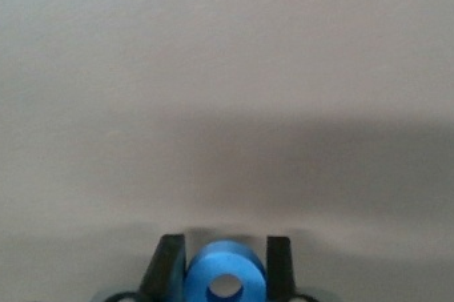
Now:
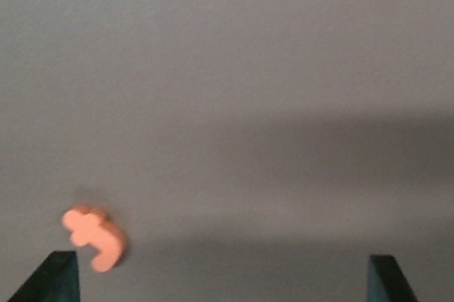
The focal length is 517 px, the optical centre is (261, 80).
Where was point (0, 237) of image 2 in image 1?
out of view
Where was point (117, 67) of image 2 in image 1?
out of view
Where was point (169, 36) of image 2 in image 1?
out of view
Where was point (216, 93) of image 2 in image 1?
out of view
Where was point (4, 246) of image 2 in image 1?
out of view
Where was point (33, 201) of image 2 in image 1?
out of view
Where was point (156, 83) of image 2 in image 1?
out of view
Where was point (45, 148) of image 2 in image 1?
out of view
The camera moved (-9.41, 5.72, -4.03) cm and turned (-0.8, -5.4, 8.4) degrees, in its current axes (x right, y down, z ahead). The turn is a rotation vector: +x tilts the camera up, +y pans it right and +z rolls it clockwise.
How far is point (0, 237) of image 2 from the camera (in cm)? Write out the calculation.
Match in image 1: out of view, so can't triangulate
Depth ≈ 23.8 cm
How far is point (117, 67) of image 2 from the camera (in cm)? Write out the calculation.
Match in image 1: out of view, so can't triangulate
Depth ≈ 22.6 cm
